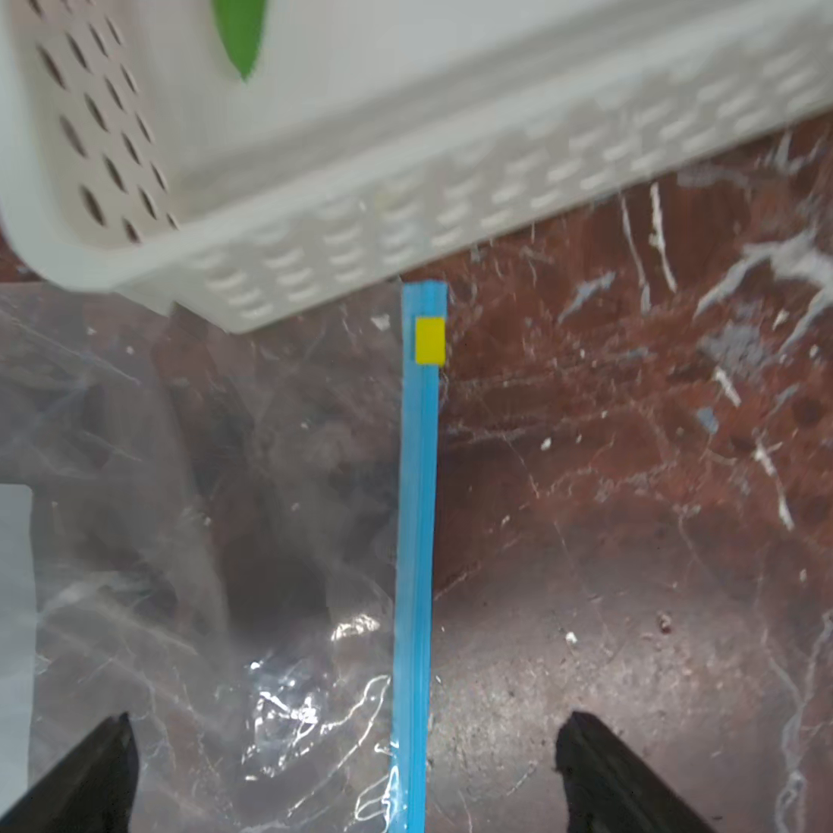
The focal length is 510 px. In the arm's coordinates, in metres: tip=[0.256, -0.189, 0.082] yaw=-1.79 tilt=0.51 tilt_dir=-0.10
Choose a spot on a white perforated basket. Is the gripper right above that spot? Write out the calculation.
White perforated basket: at (398, 156)
Going straight down, the gripper lands at: (363, 622)
Error right in the image ≈ 0.010 m
Error up in the image ≈ 0.098 m
Image right, in the arm's axes = (cos(yaw), sin(yaw)) = (cos(-1.79), sin(-1.79)) = (-0.217, -0.976)
Image up, in the arm's axes = (-sin(yaw), cos(yaw)) = (0.976, -0.217)
Move = error right · image right + error up · image up = 0.010 · (-0.217, -0.976) + 0.098 · (0.976, -0.217) = (0.093, -0.031) m
Target = tip + move = (0.256, -0.189) + (0.093, -0.031) = (0.349, -0.220) m
Length of the move = √(0.093² + (-0.031)²) = 0.098 m
Lined up (within 0.02 m)? 0.098 ≥ 0.02, so no
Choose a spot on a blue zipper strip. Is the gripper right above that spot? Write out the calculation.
Blue zipper strip: at (423, 298)
Going straight down, the gripper lands at: (363, 622)
Error right in the image ≈ 0.021 m
Error up in the image ≈ 0.099 m
Image right, in the arm's axes = (cos(yaw), sin(yaw)) = (cos(-1.79), sin(-1.79)) = (-0.217, -0.976)
Image up, in the arm's axes = (-sin(yaw), cos(yaw)) = (0.976, -0.217)
Move = error right · image right + error up · image up = 0.021 · (-0.217, -0.976) + 0.099 · (0.976, -0.217) = (0.092, -0.042) m
Target = tip + move = (0.256, -0.189) + (0.092, -0.042) = (0.348, -0.231) m
Length of the move = √(0.092² + (-0.042)²) = 0.101 m
Lined up (within 0.02 m)? 0.101 ≥ 0.02, so no
